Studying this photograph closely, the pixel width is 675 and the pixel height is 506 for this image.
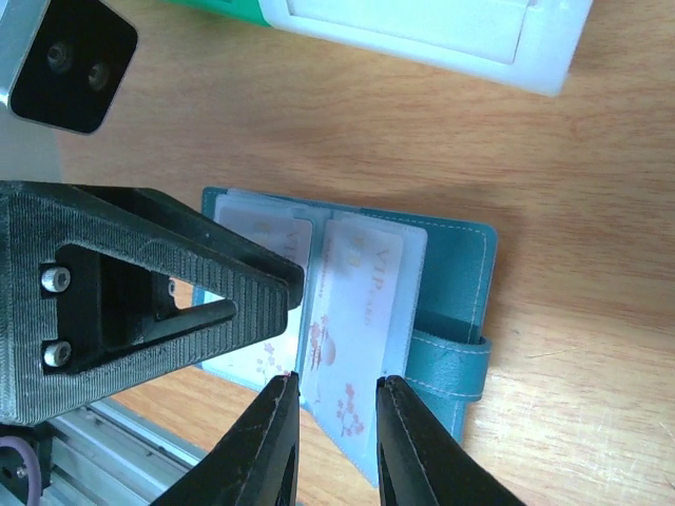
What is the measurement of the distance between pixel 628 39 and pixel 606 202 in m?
0.055

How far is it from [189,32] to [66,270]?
184 mm

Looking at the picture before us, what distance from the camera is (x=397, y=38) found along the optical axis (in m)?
0.143

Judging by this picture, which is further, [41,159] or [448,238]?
[41,159]

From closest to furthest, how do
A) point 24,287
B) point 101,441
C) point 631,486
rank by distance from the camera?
point 24,287 < point 631,486 < point 101,441

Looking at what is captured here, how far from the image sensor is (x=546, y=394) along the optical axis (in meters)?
0.156

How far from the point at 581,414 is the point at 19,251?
0.187 m

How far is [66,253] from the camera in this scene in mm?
112

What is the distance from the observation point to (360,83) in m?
0.188

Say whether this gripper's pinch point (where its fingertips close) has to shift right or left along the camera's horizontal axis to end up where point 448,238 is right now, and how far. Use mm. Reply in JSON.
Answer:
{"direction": "right", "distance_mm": 42}

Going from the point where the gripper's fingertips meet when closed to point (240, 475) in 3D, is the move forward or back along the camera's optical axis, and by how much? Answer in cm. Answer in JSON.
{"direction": "back", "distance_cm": 4.0}

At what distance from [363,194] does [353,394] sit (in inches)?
3.41

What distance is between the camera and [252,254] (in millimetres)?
157

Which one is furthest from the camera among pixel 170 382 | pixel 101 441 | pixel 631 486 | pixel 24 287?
pixel 101 441

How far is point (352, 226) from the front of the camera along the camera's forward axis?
17.2 cm

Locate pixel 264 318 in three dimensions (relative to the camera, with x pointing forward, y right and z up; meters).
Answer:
(0.123, -0.021, -0.020)

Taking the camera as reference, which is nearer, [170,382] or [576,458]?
[576,458]

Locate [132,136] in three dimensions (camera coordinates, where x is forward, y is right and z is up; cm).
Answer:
(26.7, -13.1, 7.4)

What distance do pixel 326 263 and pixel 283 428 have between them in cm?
11.1

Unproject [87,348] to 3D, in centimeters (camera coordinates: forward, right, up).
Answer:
(12.1, -7.3, -2.9)

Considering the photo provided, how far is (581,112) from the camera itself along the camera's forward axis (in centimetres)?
14.7

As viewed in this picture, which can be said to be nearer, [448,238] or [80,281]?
[80,281]

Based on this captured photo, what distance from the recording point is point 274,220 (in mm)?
198

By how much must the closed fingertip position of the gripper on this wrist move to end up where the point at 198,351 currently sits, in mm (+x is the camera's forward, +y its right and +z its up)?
(25, -40, 4)

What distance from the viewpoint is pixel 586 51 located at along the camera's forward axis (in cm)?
14.5

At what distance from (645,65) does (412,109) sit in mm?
81

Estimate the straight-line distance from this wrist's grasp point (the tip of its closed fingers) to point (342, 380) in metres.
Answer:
0.075
